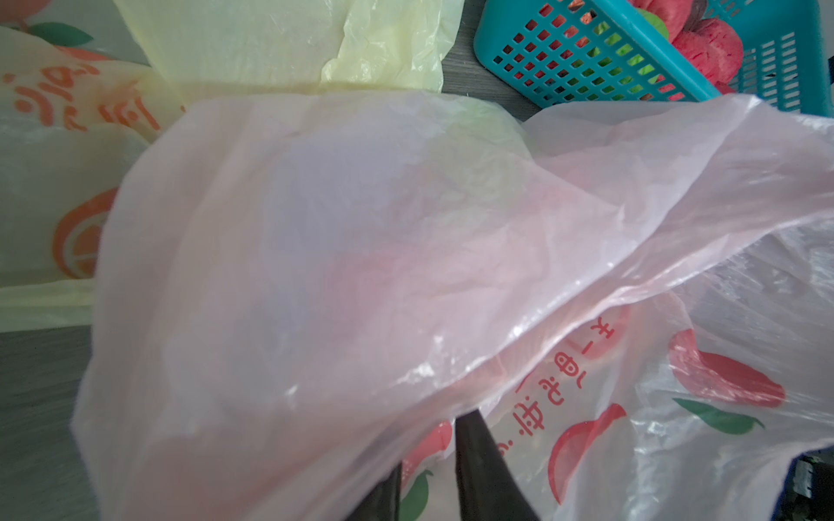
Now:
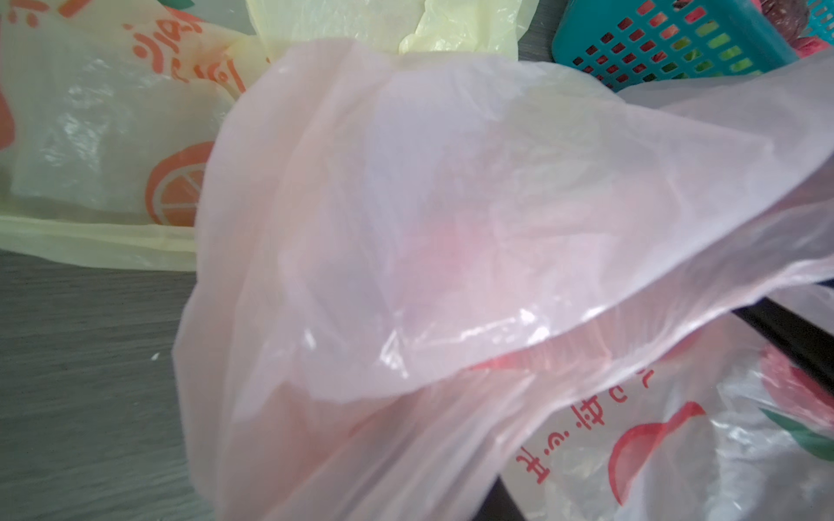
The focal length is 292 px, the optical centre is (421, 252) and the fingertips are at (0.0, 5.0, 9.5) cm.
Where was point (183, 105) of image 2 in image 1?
[85, 153]
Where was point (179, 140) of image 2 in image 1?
[85, 190]
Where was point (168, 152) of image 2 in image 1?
[74, 203]
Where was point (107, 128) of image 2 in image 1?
out of view
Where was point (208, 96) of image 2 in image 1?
[114, 140]
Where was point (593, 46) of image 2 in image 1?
[509, 46]
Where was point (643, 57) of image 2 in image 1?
[556, 57]
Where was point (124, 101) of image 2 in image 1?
[12, 159]
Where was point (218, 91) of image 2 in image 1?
[125, 133]
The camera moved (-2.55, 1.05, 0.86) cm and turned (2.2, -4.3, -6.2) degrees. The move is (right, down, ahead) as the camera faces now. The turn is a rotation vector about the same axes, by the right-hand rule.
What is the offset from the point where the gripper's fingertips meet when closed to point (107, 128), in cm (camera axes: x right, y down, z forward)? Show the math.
Match in image 1: out of view, so can't triangulate
Depth ≈ 11.3 cm
Right of the camera ≈ -12.2 cm
Down from the camera ≈ -4.5 cm
From the fingertips = (right, down, depth) - fingertips = (-12.2, -4.5, 11.3) - (0.0, 5.0, 9.5) = (-12.2, -9.5, 1.8) cm
Would closing now pinch that exact spot? no
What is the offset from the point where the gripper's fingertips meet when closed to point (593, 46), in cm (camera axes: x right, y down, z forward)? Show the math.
Match in image 1: (509, 46)
Lens distortion: small
With the camera's turn undone = (509, 46) rotated by (-2.2, 4.3, 6.2) degrees = (552, 69)
Shift in x = 552 - 593 = -41 px
Pixels from centre = 552 - 421 = 131 px
Depth = (focal length * move right - pixels from centre * move ahead) / shift = (292 * (-2.55) - 131 * 0.86) / (-41) = (-744.6 - 112.66) / (-41) = -857.26 / (-41) = 20.9 cm
Right of the camera ≈ 12.3 cm
Down from the camera ≈ -13.8 cm
From the fingertips = (right, down, depth) - fingertips = (12.3, -13.8, 20.9) - (0.0, 5.0, 9.5) = (12.3, -18.8, 11.4) cm
Would closing now pinch that exact spot? no
